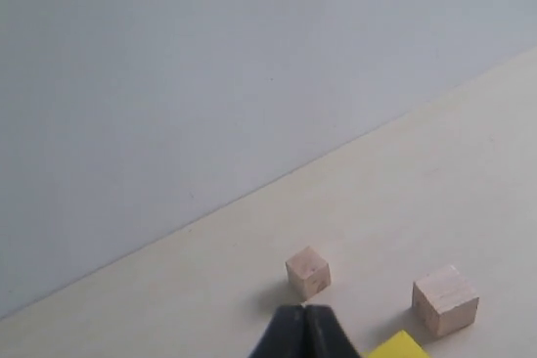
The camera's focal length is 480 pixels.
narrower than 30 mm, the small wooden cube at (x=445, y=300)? No.
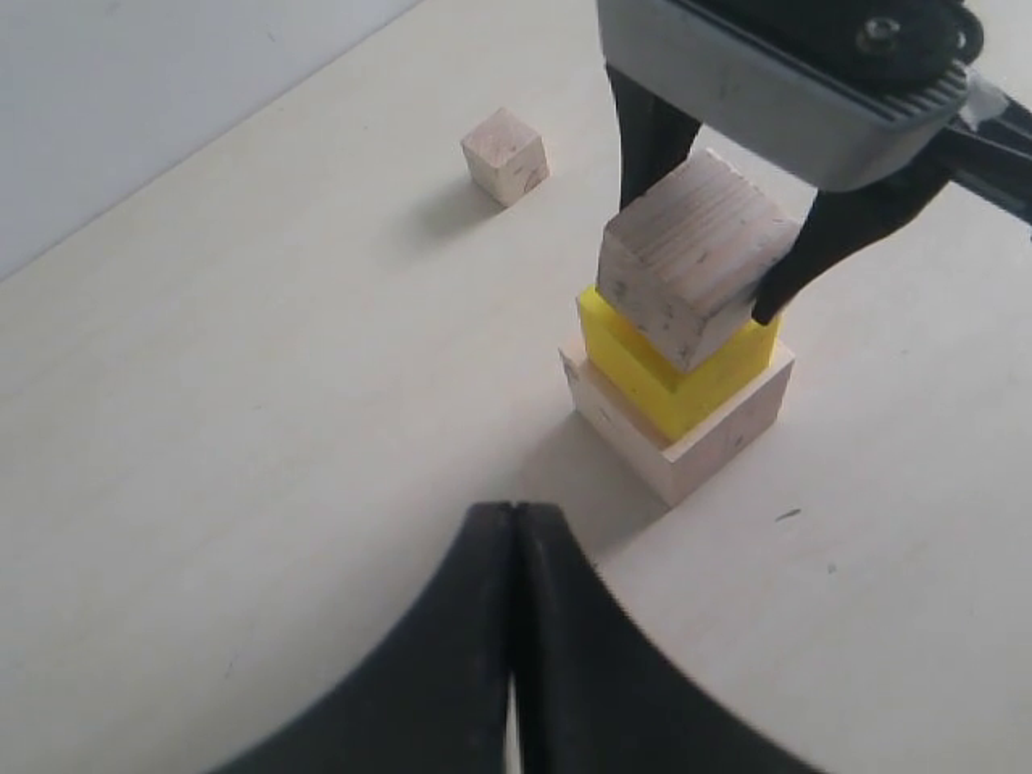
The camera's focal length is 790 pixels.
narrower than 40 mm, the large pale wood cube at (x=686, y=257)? No.
